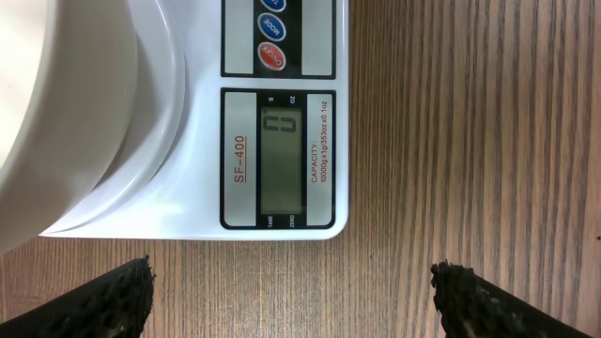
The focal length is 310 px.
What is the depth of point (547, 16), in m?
0.160
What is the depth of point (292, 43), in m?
0.148
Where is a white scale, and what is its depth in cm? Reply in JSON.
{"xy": [228, 172], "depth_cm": 14.6}
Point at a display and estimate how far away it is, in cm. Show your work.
Position in the image: (280, 118)
Opposite edges: (281, 108), (281, 213)
Span in pixels = 213 - 108 = 105 px
True span ~ 5.1 cm
Distance = focal length * true span / span in pixels = 310 * 5.1 / 105 = 15.1 cm
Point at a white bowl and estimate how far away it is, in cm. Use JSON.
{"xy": [78, 115], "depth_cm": 8.0}
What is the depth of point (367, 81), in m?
0.164
